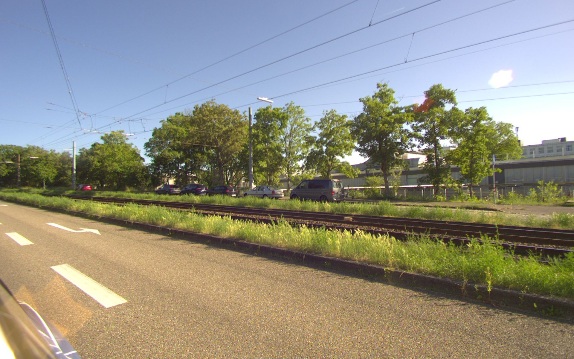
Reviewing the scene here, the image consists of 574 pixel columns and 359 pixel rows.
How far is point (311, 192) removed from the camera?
23.9 meters

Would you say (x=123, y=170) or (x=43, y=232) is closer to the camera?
(x=43, y=232)

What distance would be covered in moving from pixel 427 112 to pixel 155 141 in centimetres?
3784

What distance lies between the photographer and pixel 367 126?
25049 mm

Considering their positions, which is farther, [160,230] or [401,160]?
[401,160]

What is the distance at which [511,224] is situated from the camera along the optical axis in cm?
983

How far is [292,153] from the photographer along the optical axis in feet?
136

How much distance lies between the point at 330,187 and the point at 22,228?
18.0m

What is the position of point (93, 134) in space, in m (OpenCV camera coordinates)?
(-16.25, -3.63, 25.57)

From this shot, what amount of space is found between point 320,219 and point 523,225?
707 cm

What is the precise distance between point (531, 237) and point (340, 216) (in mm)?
6510

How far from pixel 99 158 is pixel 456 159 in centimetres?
6654

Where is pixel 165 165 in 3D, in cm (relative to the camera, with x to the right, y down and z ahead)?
(-2246, -238, 5711)

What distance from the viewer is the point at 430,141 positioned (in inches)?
1006

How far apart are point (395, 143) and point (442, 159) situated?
495cm

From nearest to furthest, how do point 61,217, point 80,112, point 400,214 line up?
point 400,214 < point 61,217 < point 80,112

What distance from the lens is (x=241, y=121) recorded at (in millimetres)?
43973

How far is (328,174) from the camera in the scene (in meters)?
35.1

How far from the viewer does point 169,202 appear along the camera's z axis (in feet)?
80.4

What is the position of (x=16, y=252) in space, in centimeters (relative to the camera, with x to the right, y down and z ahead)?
(-601, 161, 674)

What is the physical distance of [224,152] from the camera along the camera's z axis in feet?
139

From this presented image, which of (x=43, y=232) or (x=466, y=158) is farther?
(x=466, y=158)

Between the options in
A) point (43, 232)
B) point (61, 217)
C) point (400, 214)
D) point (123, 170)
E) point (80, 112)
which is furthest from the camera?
point (123, 170)
